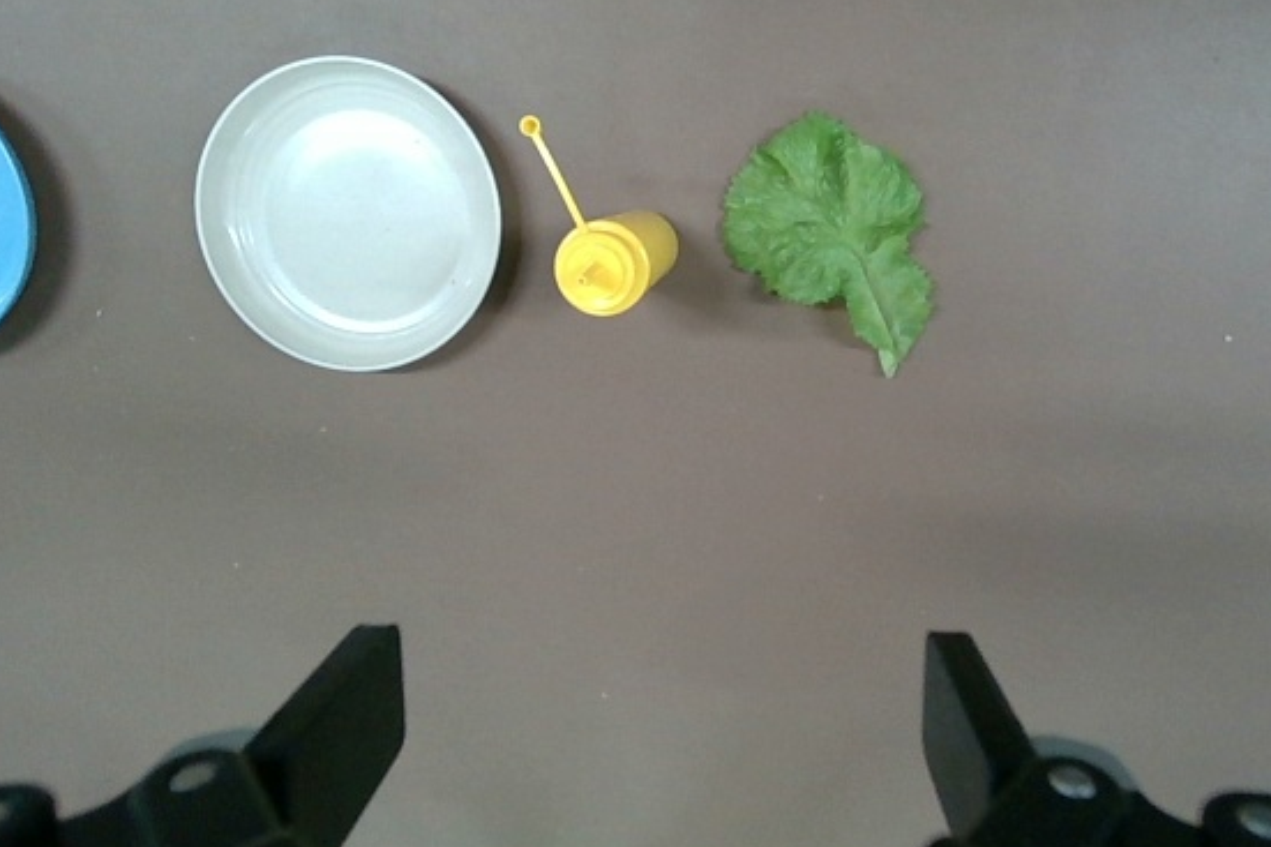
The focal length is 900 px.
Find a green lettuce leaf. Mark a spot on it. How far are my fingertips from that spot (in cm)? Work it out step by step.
Where the fingertips would meet: at (671, 652), depth ≈ 16.4 cm
Green lettuce leaf: at (824, 208), depth ≈ 56.0 cm
Ahead = object depth − fingertip depth = 56.0 − 16.4 = 39.6 cm
Right of the fingertips ≈ 7.0 cm
Down from the fingertips ≈ -13.4 cm
Distance = √(ahead² + right² + down²) = √(39.6² + 7.0² + (-13.4)²) = 42.4 cm
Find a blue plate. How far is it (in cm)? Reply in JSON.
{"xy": [10, 197], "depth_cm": 57.9}
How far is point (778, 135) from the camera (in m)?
0.563
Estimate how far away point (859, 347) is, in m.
0.585
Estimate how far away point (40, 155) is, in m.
0.592
